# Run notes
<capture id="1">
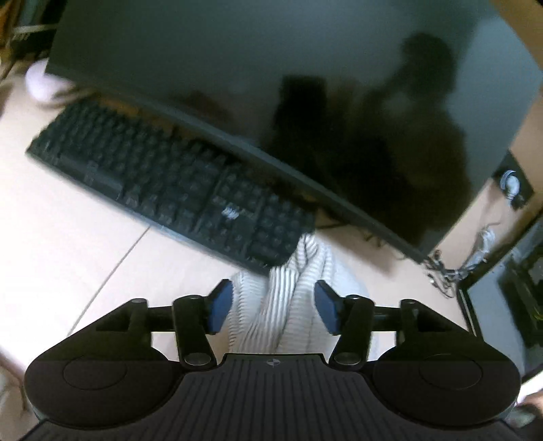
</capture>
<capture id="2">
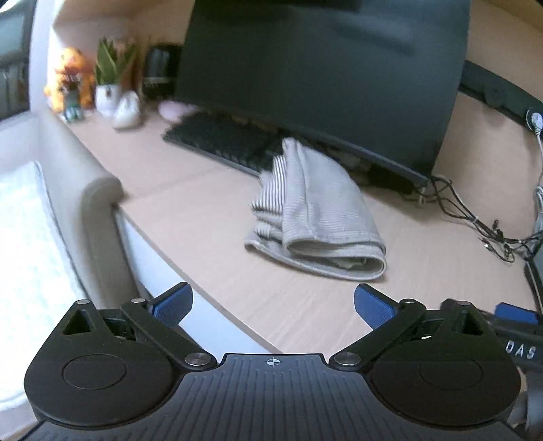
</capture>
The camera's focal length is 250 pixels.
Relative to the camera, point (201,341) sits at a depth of 31.6 cm.
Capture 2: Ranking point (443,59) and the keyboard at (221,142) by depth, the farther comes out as the keyboard at (221,142).
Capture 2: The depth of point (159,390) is 4.6 cm.
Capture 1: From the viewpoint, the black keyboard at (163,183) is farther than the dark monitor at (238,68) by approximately 4.8 cm.
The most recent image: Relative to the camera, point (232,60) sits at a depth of 49.3 cm.
